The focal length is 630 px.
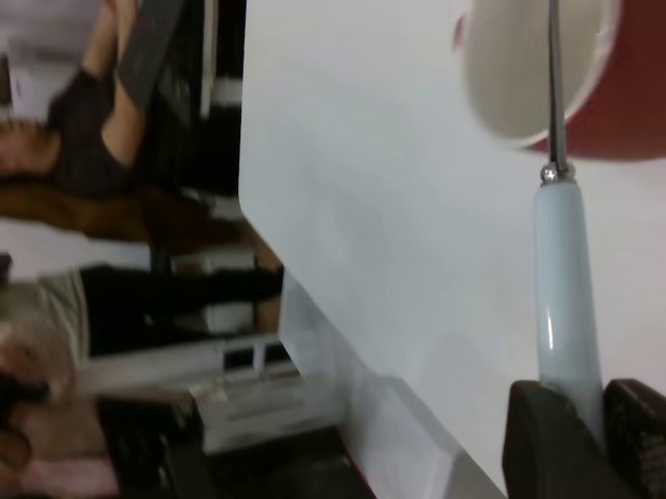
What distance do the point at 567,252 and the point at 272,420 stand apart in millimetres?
1154

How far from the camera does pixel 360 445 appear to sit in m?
1.203

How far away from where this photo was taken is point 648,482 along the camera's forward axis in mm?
109

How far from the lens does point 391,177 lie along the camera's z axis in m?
0.481

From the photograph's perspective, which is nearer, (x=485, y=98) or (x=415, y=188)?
(x=485, y=98)

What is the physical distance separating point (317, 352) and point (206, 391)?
0.803 feet

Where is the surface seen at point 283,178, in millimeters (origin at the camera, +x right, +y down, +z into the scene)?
(-48, -84, 683)

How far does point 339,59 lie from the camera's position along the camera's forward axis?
0.541 m

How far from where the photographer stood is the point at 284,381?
1345 millimetres

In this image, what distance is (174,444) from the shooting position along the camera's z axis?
120.2 centimetres

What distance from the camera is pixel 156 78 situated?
3.950 ft

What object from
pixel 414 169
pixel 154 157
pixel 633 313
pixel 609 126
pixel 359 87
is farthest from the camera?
pixel 154 157

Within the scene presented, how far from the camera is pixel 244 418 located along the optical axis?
122.0 cm

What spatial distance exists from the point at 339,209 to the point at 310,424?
78.3 centimetres

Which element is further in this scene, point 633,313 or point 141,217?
point 141,217

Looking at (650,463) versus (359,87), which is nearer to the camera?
(650,463)

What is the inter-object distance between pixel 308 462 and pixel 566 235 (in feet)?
4.017

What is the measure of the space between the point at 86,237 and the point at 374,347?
1649mm

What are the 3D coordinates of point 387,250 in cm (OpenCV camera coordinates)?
(4.7, -0.5, 49.8)

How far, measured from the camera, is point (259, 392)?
129.6 centimetres

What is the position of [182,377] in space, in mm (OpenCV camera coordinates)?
(-339, 285, 1483)

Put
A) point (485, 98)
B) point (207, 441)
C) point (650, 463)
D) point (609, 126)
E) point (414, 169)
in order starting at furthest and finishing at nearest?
point (207, 441) > point (414, 169) > point (485, 98) > point (609, 126) > point (650, 463)

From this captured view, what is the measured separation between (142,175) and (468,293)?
1635mm
